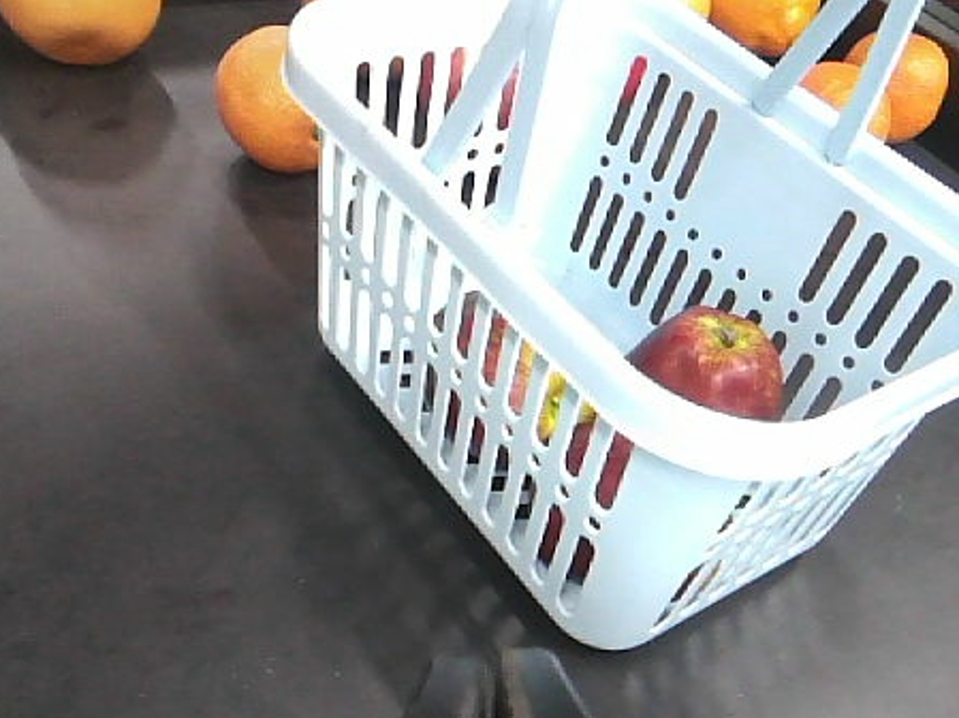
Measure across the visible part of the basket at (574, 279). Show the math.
Physical span ≈ 24.9 cm
Endpoints: (354, 377), (882, 143)
Span in pixels = sqrt((882 - 354)^2 + (377 - 143)^2) = 578 px
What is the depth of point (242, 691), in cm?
40.1
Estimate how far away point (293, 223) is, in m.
0.604
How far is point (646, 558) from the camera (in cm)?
38.5
